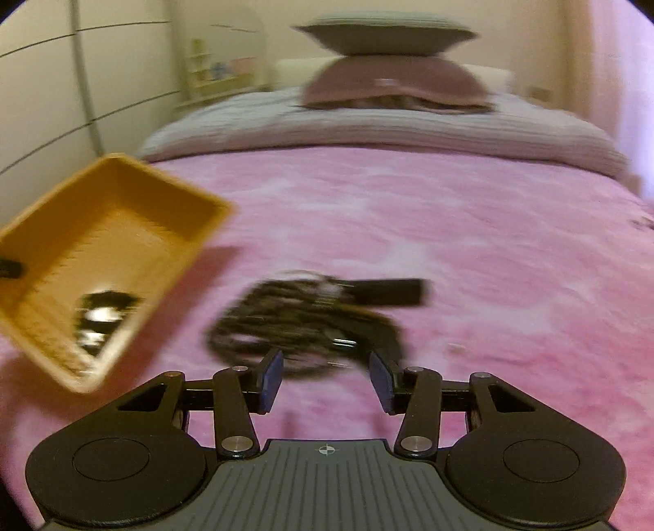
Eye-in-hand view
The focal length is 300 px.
| greater camera distance (the point at (x=439, y=41), the point at (x=207, y=318)) | the point at (x=439, y=41) |
| depth excess of the point at (x=178, y=87) over the point at (x=303, y=155) | 115.4 centimeters |
| depth at the point at (x=567, y=352) | 19.1 centimeters |
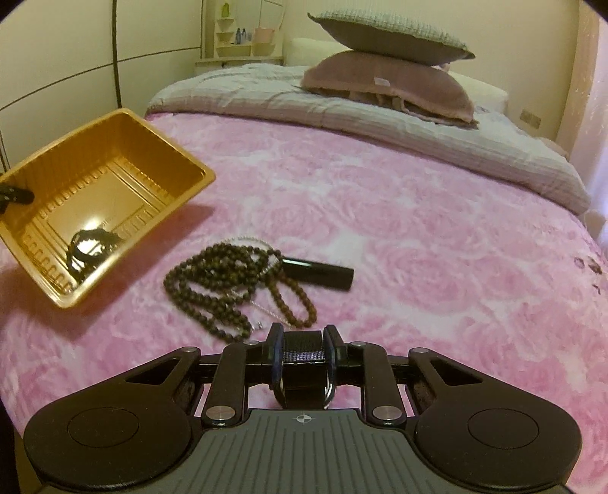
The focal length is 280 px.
| greater camera distance (the point at (x=171, y=276), the point at (x=124, y=189)) | the point at (x=124, y=189) |
| depth excess of the point at (x=300, y=70) over the point at (x=240, y=103) | 32.7 centimeters |
| depth at the point at (x=304, y=387) | 9.5 centimeters |
